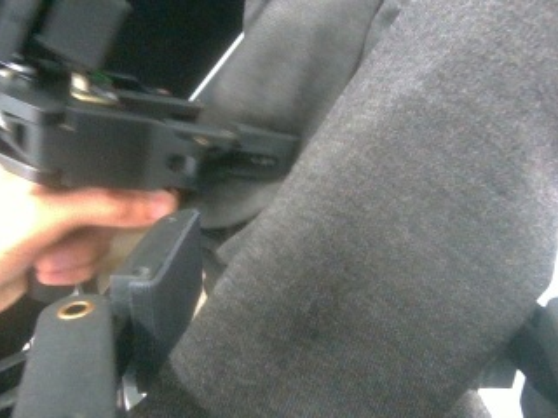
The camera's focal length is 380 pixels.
Prompt: From this vantage point, how far off is the spot at x=311, y=28? Round it. Reply in plain English.
Response: Roughly 18 cm.

Prompt: Could you figure out which of the spot at x=297, y=134 and the spot at x=398, y=202 is farther away? Reply in plain English.
Response: the spot at x=297, y=134

Prompt: Distance of the spot at x=449, y=384 from the lens? Round it. Reply in plain English.
Response: I'd say 7 cm.

Prompt: Estimate how far from the lens the spot at x=506, y=316 is. Round it. Reply in plain English.
Response: It's 7 cm away.

